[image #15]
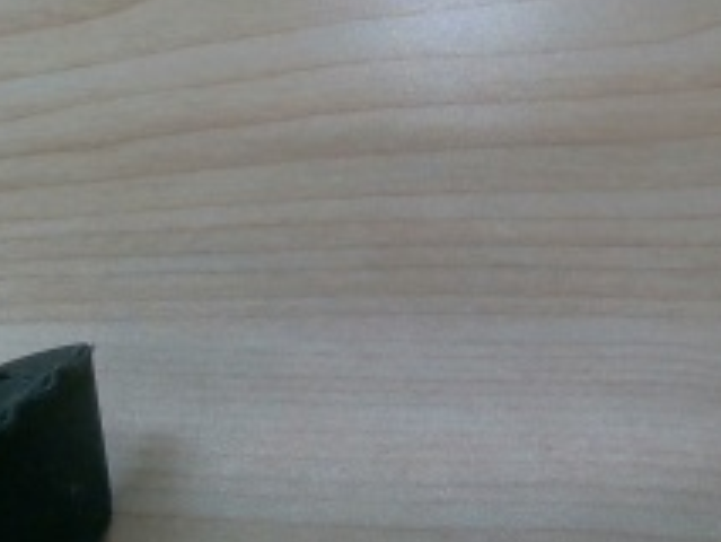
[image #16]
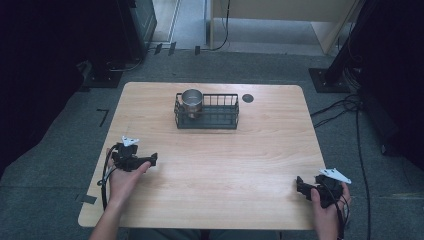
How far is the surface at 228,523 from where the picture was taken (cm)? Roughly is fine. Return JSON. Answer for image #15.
{"value_cm": 9}

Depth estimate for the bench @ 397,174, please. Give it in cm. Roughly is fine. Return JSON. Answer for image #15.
{"value_cm": 12}

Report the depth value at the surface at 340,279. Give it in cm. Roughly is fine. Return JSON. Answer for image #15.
{"value_cm": 11}

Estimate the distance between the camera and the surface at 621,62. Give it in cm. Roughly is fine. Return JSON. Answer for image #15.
{"value_cm": 13}

